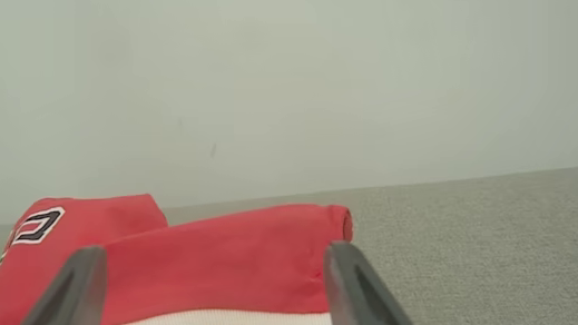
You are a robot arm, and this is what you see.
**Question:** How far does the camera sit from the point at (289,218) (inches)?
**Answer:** The depth is 8.6 inches.

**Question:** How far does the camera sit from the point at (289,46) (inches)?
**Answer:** The depth is 23.7 inches.

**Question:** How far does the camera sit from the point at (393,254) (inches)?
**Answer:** The depth is 14.3 inches.

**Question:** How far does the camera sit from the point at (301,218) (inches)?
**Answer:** The depth is 8.7 inches.

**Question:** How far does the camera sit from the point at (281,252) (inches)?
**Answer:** The depth is 8.2 inches.

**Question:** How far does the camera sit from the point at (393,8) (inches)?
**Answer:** The depth is 23.2 inches.

